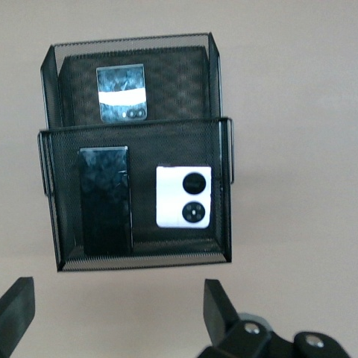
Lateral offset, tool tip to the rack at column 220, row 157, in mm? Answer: It comes to 127 mm to the right.
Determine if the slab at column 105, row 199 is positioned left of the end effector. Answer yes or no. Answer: Yes.
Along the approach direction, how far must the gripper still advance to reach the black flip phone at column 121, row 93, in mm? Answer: About 308 mm.
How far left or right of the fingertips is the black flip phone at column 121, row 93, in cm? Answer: About 1.7 cm to the left, I think.
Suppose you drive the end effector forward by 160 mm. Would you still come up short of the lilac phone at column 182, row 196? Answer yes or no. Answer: Yes.
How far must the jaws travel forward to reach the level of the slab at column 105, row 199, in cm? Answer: 24.8 cm or so.
